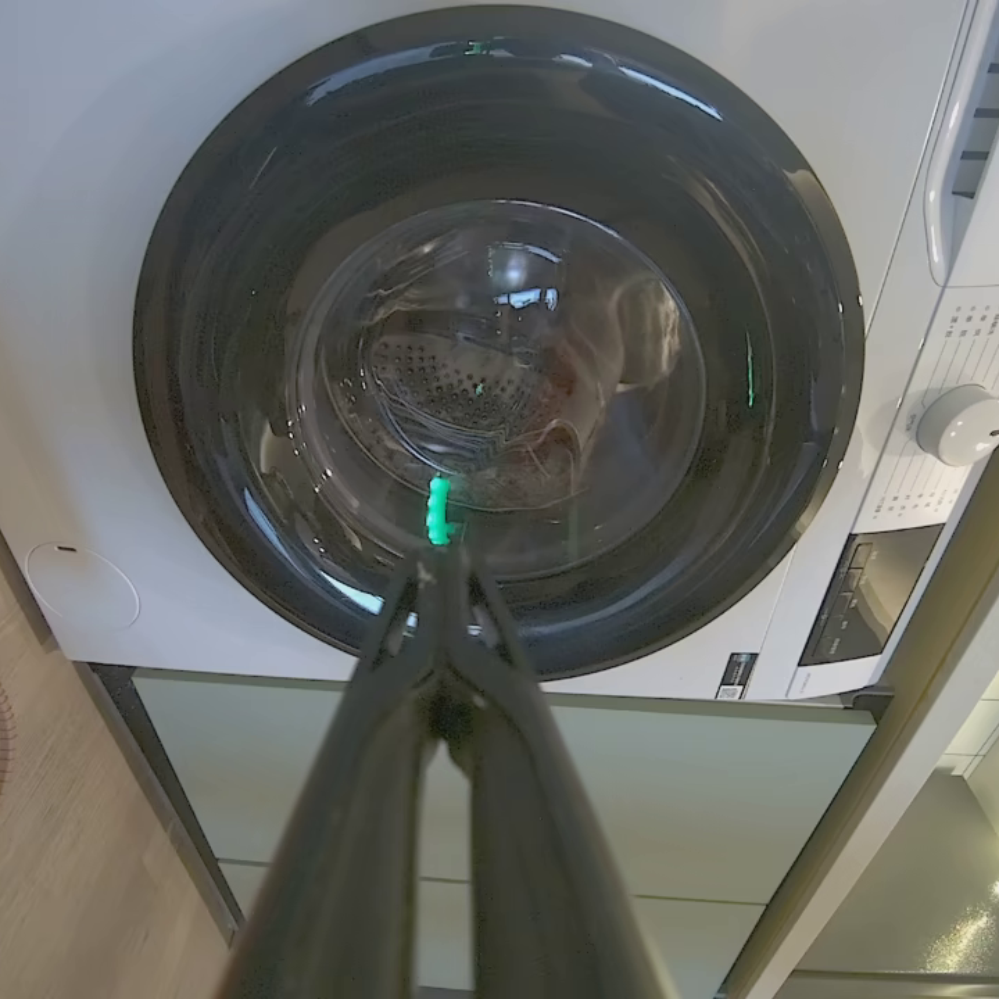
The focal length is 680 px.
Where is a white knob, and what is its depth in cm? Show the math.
Location: (965, 425)
Edge pixels: (941, 459), (986, 391)
Apparent span = sqrt((986 - 941)**2 + (459 - 391)**2) = 82 px
Real span ~ 4.9 cm
Depth = focal length * real span / apparent span = 680 * 4.9 / 82 = 40.6 cm
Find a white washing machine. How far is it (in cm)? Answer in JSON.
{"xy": [601, 258], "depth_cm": 42.1}
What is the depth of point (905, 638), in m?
0.593
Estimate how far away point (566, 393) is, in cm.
48.3
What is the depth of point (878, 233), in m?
0.377
